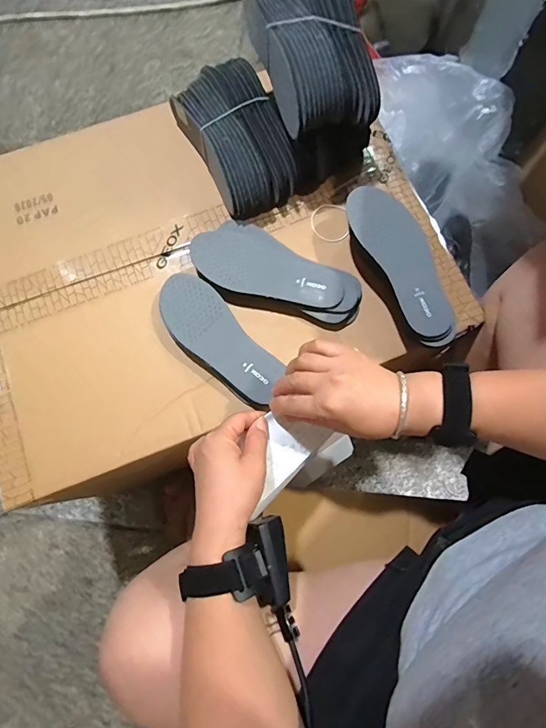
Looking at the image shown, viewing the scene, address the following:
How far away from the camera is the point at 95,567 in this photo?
0.737m

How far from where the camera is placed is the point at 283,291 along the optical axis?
47.9 centimetres

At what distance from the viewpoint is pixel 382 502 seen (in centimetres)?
49.9

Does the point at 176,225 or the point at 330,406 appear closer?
the point at 330,406

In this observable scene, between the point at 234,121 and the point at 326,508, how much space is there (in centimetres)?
48.7

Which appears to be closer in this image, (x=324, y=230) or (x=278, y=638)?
(x=278, y=638)

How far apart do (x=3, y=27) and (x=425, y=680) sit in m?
1.674

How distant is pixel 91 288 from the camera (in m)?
0.508

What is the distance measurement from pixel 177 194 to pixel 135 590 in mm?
477

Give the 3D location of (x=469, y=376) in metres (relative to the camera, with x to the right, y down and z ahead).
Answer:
(0.167, 0.011, 0.338)

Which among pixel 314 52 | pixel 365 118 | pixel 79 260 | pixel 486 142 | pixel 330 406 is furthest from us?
pixel 486 142

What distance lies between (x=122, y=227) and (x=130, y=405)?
239 mm

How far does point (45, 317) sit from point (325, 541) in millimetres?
441

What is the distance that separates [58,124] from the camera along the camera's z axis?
102.3 centimetres

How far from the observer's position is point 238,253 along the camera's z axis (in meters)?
0.493

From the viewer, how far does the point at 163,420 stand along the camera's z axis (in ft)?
1.553

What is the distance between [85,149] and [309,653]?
66.2cm

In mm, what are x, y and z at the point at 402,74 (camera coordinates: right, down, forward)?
(238, -531, 731)

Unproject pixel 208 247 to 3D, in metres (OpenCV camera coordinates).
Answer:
(-0.080, -0.145, 0.493)

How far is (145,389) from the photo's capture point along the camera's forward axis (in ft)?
1.591

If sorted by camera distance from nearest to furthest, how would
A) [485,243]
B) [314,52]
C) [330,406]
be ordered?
[330,406] → [314,52] → [485,243]

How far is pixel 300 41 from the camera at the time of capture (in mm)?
424

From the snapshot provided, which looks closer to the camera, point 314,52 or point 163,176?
point 314,52
